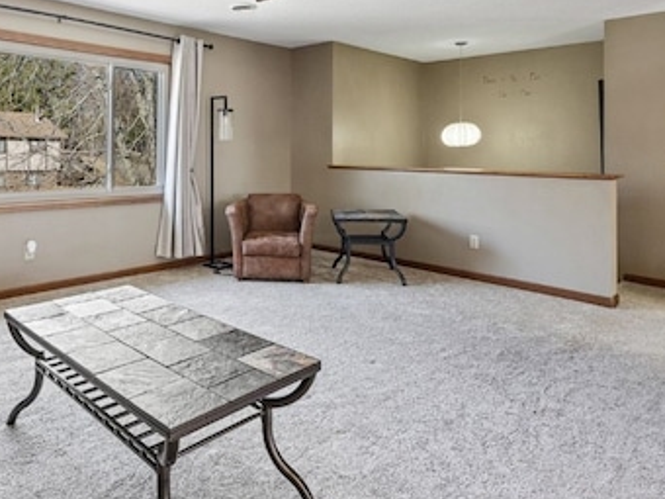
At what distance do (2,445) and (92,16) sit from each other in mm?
3580

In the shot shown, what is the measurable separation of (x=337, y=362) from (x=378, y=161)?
14.0ft

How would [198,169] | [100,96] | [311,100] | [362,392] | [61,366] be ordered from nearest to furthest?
[61,366], [362,392], [100,96], [198,169], [311,100]

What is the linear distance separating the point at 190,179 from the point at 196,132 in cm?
49

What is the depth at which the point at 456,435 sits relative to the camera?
239 centimetres

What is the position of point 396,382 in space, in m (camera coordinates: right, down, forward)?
(0.29, 0.66, 2.86)

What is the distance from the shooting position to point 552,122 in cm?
677

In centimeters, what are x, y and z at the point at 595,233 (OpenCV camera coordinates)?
(199, -16, 450)

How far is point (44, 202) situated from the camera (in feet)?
13.0

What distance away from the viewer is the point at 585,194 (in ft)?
14.8

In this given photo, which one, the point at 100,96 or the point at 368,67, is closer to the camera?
the point at 100,96

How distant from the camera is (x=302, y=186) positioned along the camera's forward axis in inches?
250

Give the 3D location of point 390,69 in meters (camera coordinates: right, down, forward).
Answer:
(0.72, -2.41, 6.86)

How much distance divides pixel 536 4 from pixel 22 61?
4.37 m

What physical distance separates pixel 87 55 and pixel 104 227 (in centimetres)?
156

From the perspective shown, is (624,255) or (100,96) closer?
(100,96)

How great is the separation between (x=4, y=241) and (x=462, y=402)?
3.45 meters

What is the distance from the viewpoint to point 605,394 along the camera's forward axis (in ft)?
9.50

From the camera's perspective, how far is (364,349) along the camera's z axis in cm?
329

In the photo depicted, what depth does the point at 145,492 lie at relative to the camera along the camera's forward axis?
1.83 meters

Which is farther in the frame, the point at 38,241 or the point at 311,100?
the point at 311,100

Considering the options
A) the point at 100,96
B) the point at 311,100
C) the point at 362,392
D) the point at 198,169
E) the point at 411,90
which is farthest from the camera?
the point at 411,90

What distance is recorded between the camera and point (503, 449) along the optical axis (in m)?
2.32
